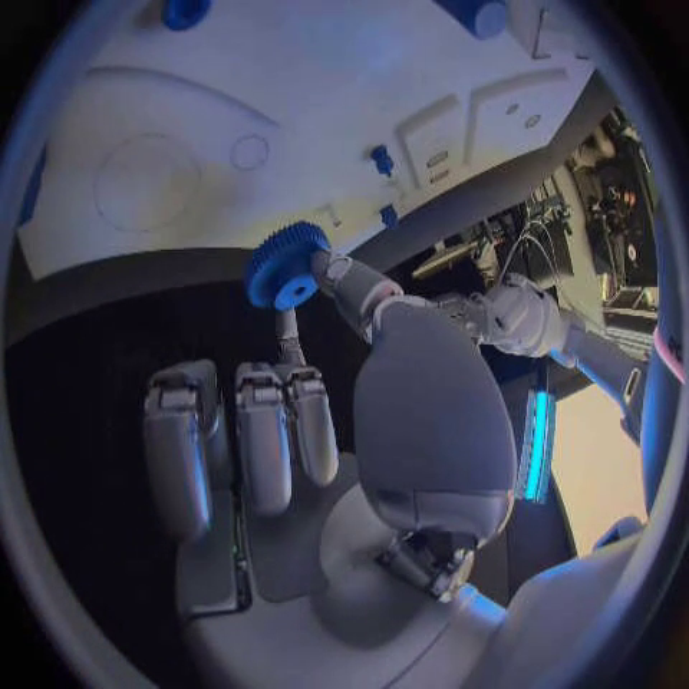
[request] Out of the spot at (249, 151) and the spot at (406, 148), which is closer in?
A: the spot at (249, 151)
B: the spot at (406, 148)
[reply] A
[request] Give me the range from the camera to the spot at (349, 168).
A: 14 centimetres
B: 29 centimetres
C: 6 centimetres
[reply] A
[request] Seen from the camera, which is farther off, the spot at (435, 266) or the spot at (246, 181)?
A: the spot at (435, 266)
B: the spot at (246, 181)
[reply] A
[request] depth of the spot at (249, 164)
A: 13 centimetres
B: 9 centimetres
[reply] B
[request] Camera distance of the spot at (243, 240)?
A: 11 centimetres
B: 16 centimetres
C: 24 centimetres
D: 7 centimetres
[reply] B
